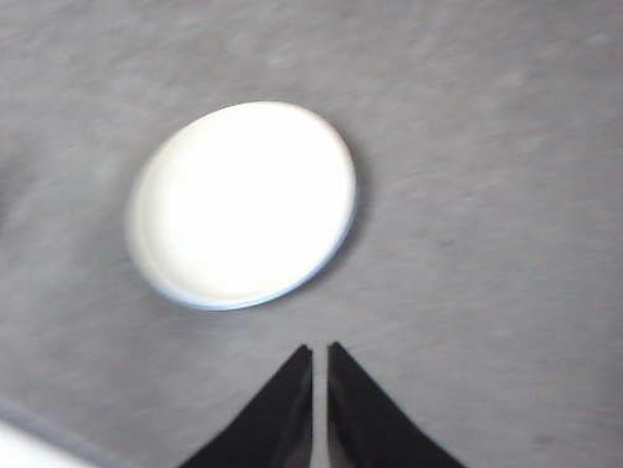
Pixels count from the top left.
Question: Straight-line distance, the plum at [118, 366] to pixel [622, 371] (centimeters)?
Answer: No plum visible

